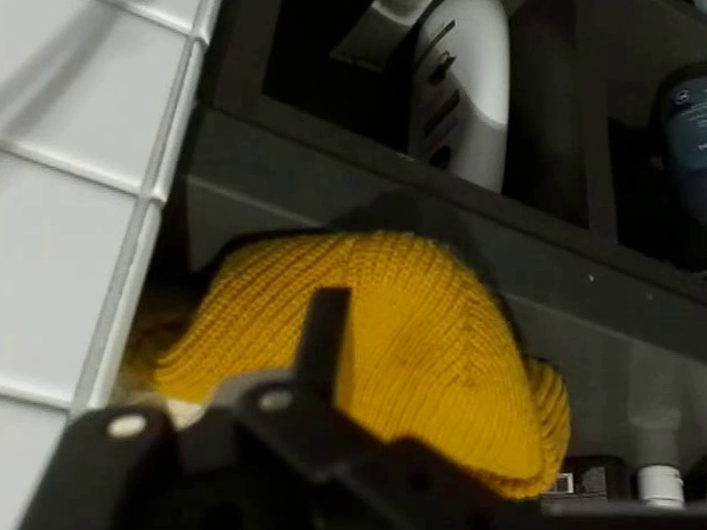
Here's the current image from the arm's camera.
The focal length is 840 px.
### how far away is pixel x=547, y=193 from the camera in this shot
0.488 metres.

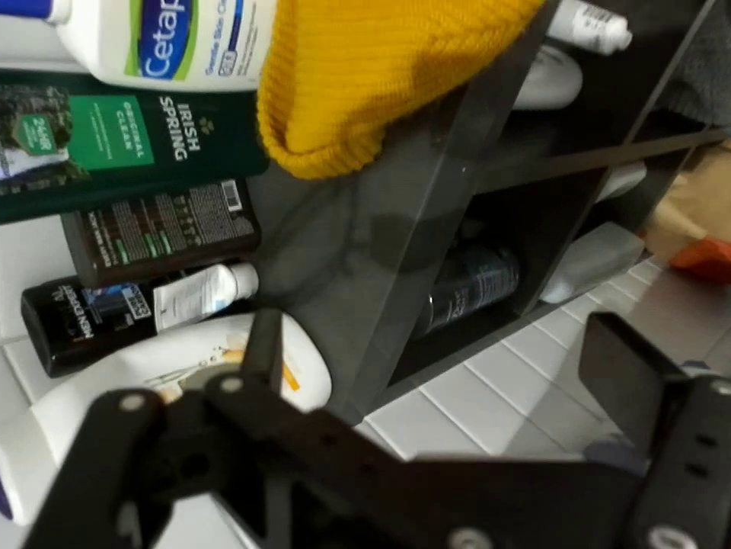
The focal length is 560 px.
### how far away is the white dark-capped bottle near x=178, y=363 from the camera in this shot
0.375 metres.

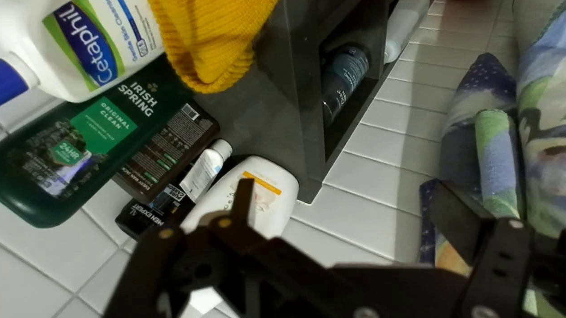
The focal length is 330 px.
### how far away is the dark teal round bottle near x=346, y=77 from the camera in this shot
0.554 metres.

